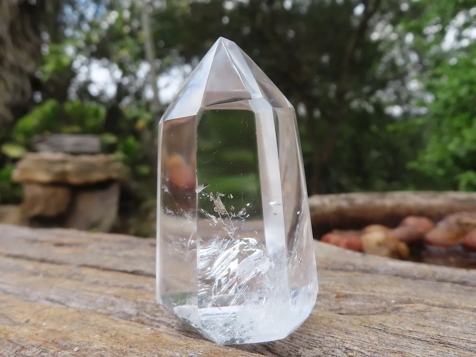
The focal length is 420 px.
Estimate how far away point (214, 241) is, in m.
0.208
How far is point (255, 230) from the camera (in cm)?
20.8
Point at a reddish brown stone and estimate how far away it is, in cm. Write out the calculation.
Position in the image: (384, 245)
Edge pixels: (361, 238), (409, 251)
Span in the image = sqrt((409 - 361)**2 + (251 - 238)**2) = 50 px
True span ~ 4.5 cm
Depth = focal length * true span / span in the image = 420 * 4.5 / 50 = 37.8 cm
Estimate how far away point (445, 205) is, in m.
0.437
